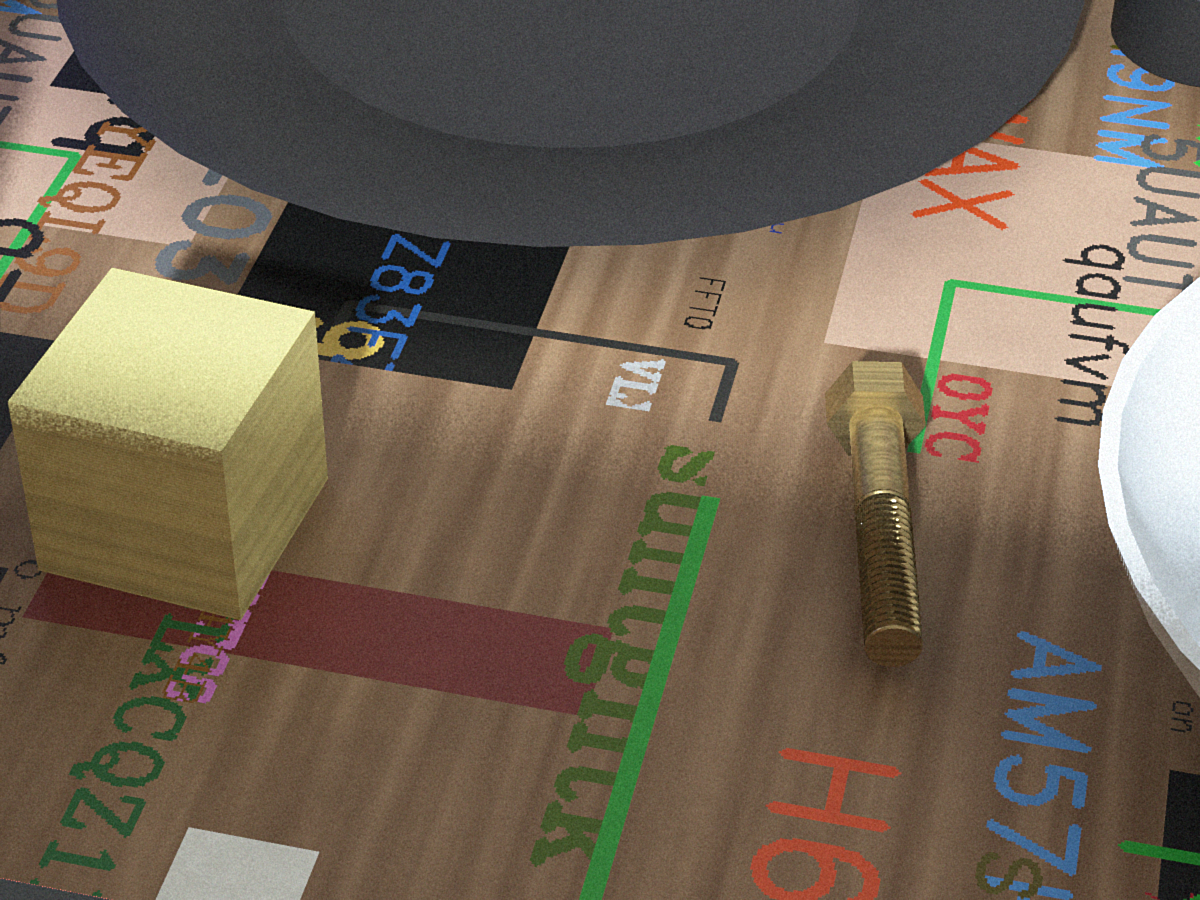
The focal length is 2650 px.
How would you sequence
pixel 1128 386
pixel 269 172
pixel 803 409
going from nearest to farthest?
pixel 1128 386, pixel 803 409, pixel 269 172

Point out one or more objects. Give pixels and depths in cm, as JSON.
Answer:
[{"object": "cube", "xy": [172, 441], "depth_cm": 43.1}]

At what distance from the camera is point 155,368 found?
0.444 metres

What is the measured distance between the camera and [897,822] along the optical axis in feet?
1.381

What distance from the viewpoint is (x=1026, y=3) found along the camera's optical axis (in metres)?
0.581

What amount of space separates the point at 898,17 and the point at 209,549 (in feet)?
0.736

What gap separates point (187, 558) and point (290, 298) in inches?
3.47

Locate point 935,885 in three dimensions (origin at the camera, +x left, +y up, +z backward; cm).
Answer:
(-5.2, -6.8, -41.1)

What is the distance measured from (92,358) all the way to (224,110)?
0.383ft

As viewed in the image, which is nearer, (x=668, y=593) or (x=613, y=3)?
(x=668, y=593)

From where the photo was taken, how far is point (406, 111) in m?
0.563

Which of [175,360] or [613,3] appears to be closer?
[175,360]

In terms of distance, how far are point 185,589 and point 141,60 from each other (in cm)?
15.3

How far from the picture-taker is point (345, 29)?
588 mm

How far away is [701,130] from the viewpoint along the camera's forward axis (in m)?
0.559

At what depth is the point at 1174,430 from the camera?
45.0 cm

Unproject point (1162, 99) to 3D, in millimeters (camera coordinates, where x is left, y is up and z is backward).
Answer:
(-122, 76, -577)

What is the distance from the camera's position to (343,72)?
575 millimetres
